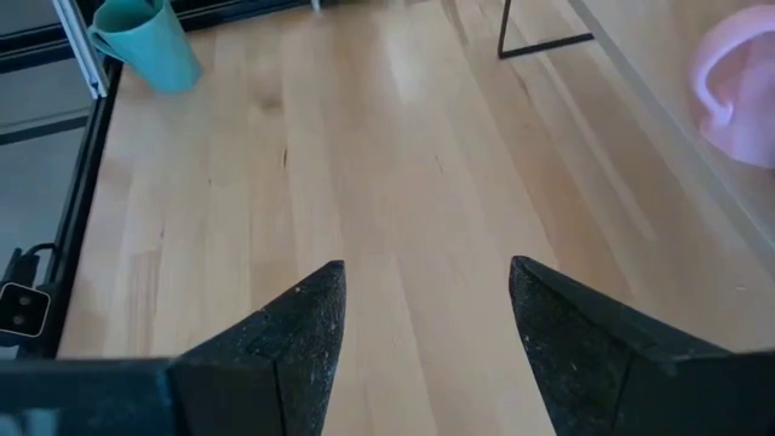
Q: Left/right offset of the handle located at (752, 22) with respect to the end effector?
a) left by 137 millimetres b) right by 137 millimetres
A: b
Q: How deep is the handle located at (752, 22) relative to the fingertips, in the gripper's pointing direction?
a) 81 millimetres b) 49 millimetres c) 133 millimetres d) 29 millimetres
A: a
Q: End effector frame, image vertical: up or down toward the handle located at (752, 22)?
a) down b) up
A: b
